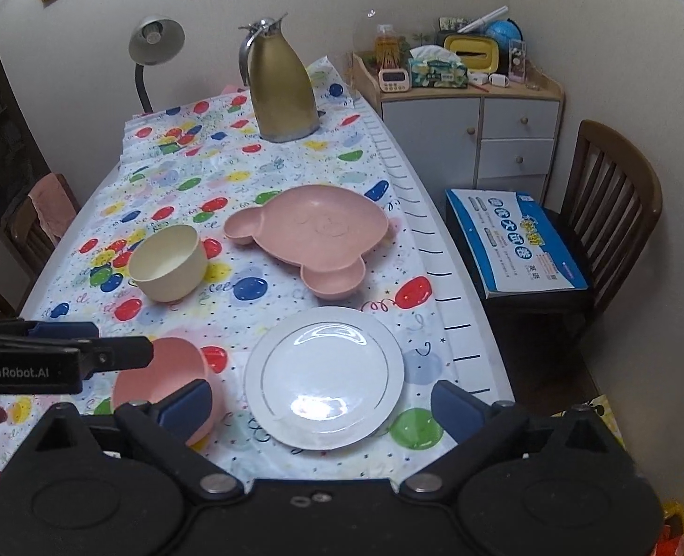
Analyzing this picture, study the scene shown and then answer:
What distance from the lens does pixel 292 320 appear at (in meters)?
0.379

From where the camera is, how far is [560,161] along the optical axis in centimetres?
93.0

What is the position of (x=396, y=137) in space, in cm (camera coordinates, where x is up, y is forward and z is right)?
(37.7, 87.5, 14.8)

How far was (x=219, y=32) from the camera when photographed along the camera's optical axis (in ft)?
2.799

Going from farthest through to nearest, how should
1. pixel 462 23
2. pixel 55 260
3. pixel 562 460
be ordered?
1. pixel 462 23
2. pixel 55 260
3. pixel 562 460

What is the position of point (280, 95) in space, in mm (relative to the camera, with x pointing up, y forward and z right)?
(383, 653, -122)

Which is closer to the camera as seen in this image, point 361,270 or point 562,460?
point 562,460

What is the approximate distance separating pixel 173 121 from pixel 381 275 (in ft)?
2.709

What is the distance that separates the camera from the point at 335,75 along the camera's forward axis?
2.588 feet

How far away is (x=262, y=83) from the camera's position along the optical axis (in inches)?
24.81

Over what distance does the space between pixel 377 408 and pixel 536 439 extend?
23.8 cm

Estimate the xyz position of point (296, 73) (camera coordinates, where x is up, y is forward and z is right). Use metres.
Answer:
(0.432, 0.641, -0.089)

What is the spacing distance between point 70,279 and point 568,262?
1.125m

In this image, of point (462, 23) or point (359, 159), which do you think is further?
point (462, 23)

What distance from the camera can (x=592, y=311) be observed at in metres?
0.724

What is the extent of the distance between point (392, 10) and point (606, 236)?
918 millimetres

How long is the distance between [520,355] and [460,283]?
0.856 m

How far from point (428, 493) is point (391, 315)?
1.061 ft

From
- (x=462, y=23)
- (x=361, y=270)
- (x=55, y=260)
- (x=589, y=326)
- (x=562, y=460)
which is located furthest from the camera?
(x=462, y=23)

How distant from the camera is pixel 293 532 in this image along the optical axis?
0.140 ft

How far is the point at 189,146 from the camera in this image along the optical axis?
2.586 ft

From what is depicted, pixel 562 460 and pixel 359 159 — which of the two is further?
pixel 359 159

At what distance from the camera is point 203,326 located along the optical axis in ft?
1.284
